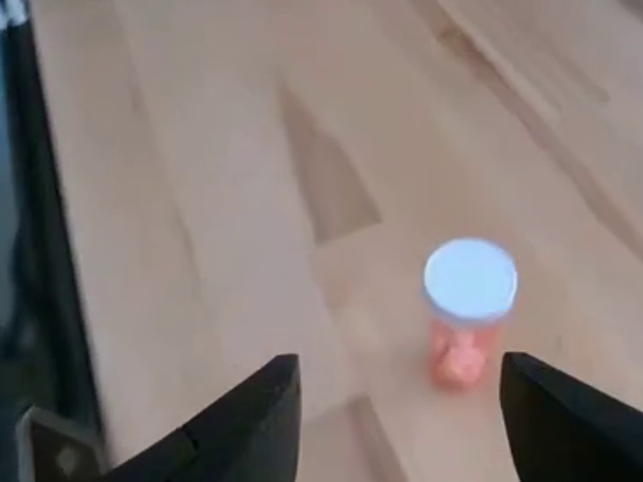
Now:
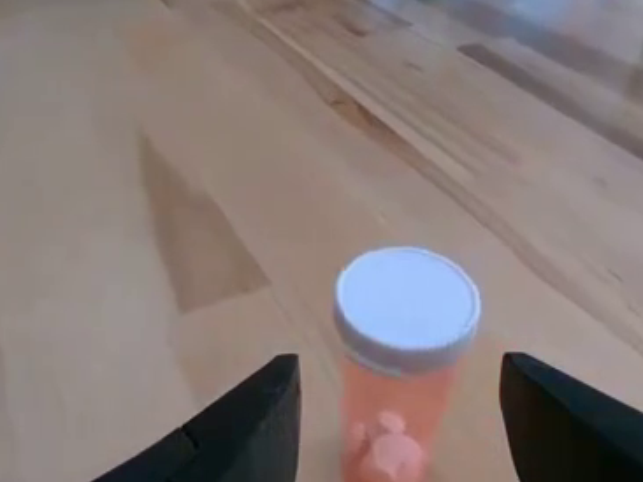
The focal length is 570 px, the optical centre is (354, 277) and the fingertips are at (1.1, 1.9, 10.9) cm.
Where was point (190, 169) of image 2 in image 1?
[320, 112]
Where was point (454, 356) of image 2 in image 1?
[494, 321]
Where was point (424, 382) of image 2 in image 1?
[478, 330]
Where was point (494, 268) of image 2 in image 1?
[563, 212]
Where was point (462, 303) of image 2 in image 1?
[504, 281]
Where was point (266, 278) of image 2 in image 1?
[381, 216]
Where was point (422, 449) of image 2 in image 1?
[483, 357]
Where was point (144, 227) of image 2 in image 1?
[288, 169]
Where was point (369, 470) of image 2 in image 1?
[446, 368]
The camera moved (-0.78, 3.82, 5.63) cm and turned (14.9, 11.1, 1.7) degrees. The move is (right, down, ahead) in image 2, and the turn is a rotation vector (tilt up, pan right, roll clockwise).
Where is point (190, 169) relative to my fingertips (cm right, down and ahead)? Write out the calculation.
Match in image 1: (320, 112)
Lens distortion: small
Without the rotation = (320, 112) rotated by (-14.9, -11.1, -1.7) degrees = (207, 265)
Parallax in y = 265 - 169 = 96 px
Pixels from centre = 265 - 277 = -12 px
Depth = (focal length * move down - pixels from centre * move ahead) / parallax = (570 * 3.82 - (-12) * 5.63) / 96 = (2177.4 - (-67.56)) / 96 = 2244.96 / 96 = 23.4 cm
Right of the camera = (x - centre x) * depth / focal length = (190 - 354) * 23.4 / 570 = -6.7 cm
Down from the camera = (y - centre y) * depth / focal length = (169 - 277) * 23.4 / 570 = -4.4 cm
Offset = (right, down, depth) - fingertips = (-6.7, -4.4, 23.4) - (1.1, 1.9, 10.9) = (-7.8, -6.3, 12.5) cm
Between the fingers? no
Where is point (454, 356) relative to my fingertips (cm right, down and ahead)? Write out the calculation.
Match in image 1: (494, 321)
Lens distortion: small
Without the rotation = (494, 321) rotated by (-14.9, -11.1, -1.7) degrees = (388, 471)
Parallax in y = 471 - 356 = 115 px
Pixels from centre = 471 - 277 = 194 px
Depth = (focal length * move down - pixels from centre * move ahead) / parallax = (570 * 3.82 - 194 * 5.63) / 115 = (2177.4 - 1092.22) / 115 = 1085.18 / 115 = 9.4 cm
Right of the camera = (x - centre x) * depth / focal length = (454 - 354) * 9.4 / 570 = 1.6 cm
Down from the camera = (y - centre y) * depth / focal length = (356 - 277) * 9.4 / 570 = 1.3 cm
Offset = (right, down, depth) - fingertips = (1.6, 1.3, 9.4) - (1.1, 1.9, 10.9) = (0.5, -0.6, -1.5) cm
Between the fingers? maybe
